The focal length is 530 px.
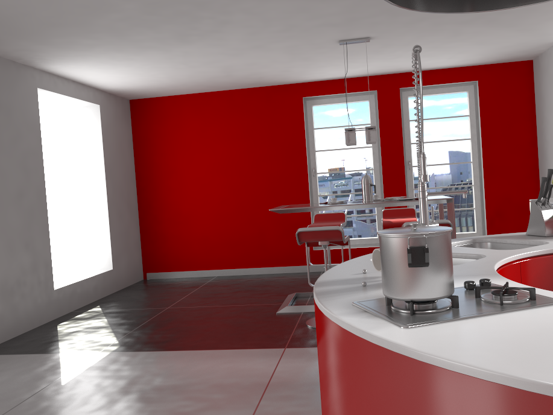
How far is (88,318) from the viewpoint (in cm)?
554

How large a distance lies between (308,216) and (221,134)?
1674 mm

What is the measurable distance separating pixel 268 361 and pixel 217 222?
157 inches

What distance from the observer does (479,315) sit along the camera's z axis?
124cm

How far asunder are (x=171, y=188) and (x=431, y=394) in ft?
22.7

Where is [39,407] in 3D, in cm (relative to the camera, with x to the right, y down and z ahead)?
(-141, 119, 323)

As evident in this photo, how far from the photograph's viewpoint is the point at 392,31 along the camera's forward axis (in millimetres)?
5013

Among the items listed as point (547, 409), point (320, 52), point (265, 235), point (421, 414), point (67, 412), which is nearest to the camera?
point (547, 409)

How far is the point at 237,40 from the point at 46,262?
2956 mm

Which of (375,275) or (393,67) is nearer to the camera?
(375,275)

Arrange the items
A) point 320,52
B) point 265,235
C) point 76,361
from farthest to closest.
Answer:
point 265,235, point 320,52, point 76,361

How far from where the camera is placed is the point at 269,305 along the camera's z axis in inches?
217

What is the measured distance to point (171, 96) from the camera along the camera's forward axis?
7.60 meters

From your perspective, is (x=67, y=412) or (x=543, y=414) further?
(x=67, y=412)

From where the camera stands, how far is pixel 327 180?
24.3 ft

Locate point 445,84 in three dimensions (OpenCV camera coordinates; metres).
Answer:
(2.23, -1.63, 6.99)

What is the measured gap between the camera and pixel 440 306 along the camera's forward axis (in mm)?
1327

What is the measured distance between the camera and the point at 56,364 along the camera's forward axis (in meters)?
4.07

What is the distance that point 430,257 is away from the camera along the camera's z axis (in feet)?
4.19

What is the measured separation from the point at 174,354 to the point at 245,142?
3.96 m

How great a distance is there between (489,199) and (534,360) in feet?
21.2

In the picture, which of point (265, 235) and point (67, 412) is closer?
point (67, 412)

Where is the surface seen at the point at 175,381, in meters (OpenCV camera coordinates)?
(-0.66, 1.13, 3.50)
